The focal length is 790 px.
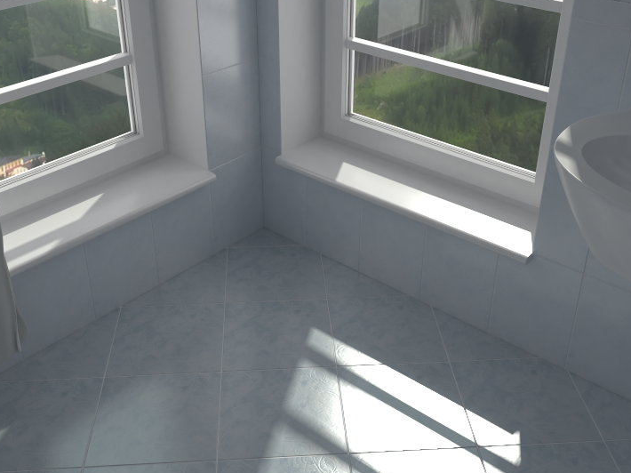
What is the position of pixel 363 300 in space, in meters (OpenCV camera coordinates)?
(0.16, 0.21, 2.59)

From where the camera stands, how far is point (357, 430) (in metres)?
2.10

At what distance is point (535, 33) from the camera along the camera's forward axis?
216 cm

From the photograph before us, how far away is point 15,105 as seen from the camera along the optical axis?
7.35 feet

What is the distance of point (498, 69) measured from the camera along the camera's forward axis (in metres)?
2.29

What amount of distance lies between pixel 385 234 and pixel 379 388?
1.81ft

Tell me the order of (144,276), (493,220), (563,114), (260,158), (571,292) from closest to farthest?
(563,114)
(571,292)
(493,220)
(144,276)
(260,158)

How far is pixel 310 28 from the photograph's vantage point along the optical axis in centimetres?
263

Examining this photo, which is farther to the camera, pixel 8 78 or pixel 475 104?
pixel 475 104

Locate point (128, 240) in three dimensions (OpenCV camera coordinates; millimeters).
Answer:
(-588, 12, 2478)

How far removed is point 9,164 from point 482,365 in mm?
1499

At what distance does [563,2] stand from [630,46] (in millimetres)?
323

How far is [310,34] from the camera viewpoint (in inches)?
104

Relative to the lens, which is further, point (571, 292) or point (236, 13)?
point (236, 13)

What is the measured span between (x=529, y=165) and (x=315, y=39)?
852 mm

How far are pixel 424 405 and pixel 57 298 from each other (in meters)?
1.11

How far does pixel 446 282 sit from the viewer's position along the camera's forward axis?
8.12 ft

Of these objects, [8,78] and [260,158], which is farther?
[260,158]

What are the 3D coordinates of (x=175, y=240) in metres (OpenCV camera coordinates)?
(-0.47, 0.01, 2.64)

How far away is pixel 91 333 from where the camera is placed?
2.44 meters

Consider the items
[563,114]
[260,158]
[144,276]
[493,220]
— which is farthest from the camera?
[260,158]

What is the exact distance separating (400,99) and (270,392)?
3.40 feet

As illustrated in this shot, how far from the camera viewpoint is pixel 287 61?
2.60 meters
